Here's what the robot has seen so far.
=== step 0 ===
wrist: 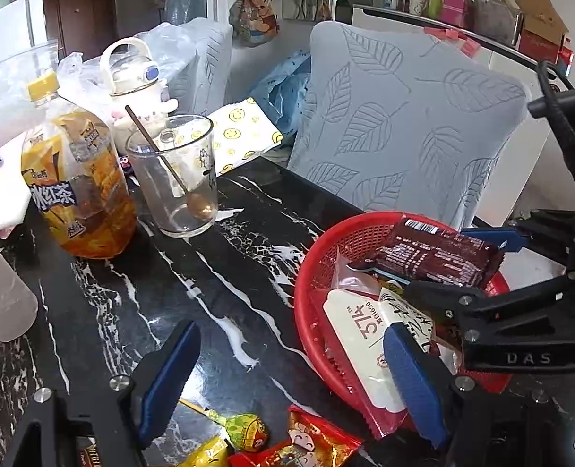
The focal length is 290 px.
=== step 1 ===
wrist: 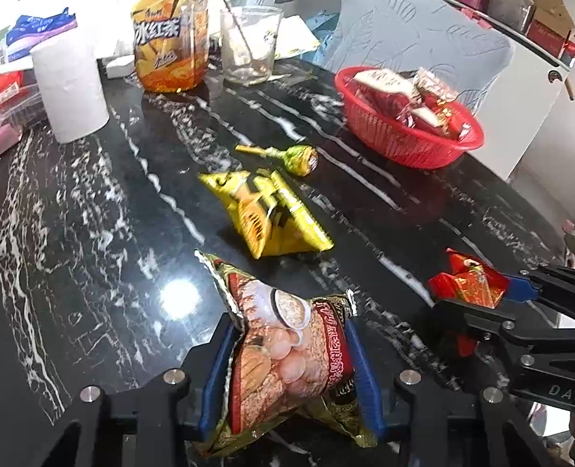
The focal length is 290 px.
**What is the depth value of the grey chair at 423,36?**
0.498 meters

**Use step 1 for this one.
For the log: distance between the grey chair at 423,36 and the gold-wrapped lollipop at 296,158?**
0.564 meters

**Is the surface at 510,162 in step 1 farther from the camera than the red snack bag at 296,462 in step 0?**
yes

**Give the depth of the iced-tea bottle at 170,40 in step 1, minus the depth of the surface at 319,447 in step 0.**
0.135 meters

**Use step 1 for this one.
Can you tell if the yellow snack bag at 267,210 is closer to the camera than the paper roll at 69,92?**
yes

